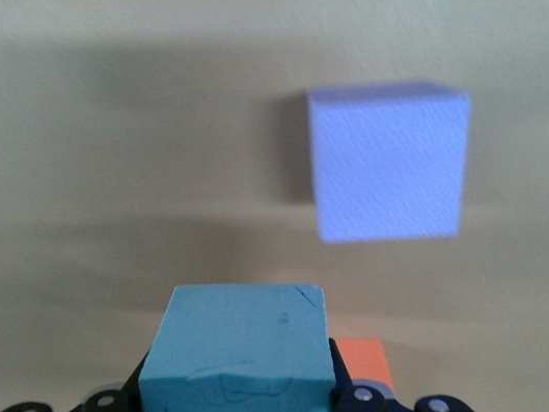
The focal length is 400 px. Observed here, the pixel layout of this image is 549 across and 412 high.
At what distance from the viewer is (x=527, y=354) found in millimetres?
281

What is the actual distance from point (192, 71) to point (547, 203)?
21.5cm

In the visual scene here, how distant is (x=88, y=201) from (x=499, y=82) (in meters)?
0.24

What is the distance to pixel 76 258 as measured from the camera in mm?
264

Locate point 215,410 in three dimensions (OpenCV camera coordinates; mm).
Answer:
(-18, 61, 117)

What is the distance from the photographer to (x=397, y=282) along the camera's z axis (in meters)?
0.26

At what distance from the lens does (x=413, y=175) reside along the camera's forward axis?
0.16 metres

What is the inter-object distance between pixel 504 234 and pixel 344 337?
125mm

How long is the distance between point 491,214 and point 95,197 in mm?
239

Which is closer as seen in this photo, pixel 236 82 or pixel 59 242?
pixel 236 82

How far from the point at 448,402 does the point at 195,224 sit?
0.18 m

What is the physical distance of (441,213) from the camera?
0.17m

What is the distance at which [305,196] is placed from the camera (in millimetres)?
237

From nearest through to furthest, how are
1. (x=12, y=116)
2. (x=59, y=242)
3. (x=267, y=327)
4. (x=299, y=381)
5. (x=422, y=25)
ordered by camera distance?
(x=299, y=381), (x=267, y=327), (x=422, y=25), (x=12, y=116), (x=59, y=242)

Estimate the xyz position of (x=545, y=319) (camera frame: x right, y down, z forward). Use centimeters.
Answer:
(18.2, 7.6, 26.7)

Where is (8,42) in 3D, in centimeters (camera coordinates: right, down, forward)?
(-14.0, -8.6, 21.0)

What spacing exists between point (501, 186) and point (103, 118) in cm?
23.0

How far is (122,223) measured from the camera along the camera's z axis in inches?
9.92

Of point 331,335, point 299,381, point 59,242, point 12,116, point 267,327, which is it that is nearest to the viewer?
point 299,381

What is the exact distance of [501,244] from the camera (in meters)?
0.25

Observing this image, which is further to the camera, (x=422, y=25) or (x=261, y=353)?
(x=422, y=25)

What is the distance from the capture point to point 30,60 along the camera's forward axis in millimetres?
213

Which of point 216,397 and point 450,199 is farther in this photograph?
point 450,199
